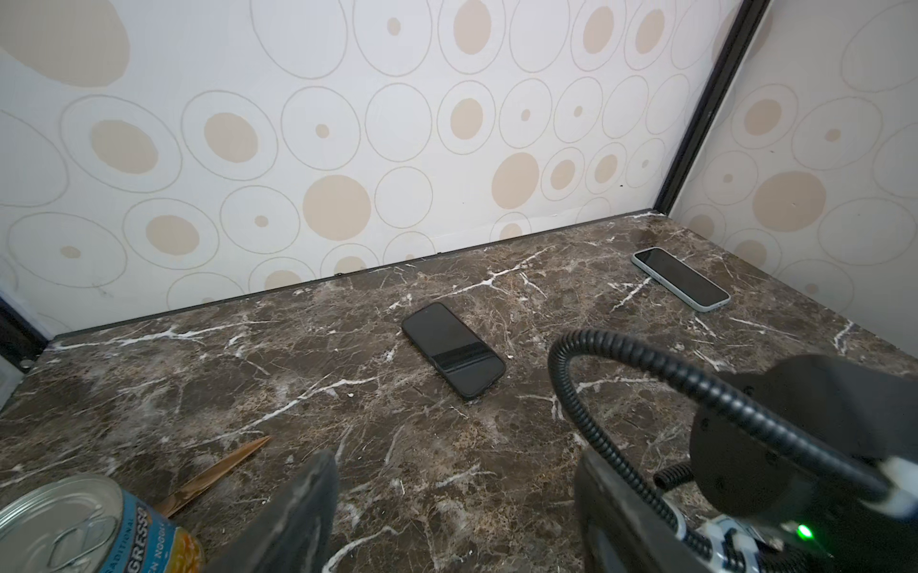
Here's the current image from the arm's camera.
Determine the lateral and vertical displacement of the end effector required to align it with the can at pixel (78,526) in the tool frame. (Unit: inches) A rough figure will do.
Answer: 9 inches to the left, then 5 inches down
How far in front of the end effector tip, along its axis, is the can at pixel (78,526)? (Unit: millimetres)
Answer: 52 millimetres
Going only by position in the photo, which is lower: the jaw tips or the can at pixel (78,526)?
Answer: the can at pixel (78,526)
